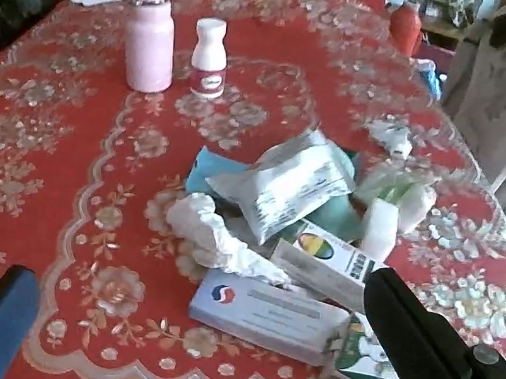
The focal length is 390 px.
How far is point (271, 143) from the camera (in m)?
0.475
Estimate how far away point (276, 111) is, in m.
0.535
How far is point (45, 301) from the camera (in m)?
0.289
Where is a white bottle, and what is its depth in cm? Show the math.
Position in the image: (208, 56)
Edges: (207, 98), (210, 17)
Apparent size = √((210 − 207)² + (98 − 17)²) = 81 px
Physical size ≈ 11.3 cm
Depth = focal length × physical size ÷ apparent size = 390 × 11.3 ÷ 81 = 54.4 cm
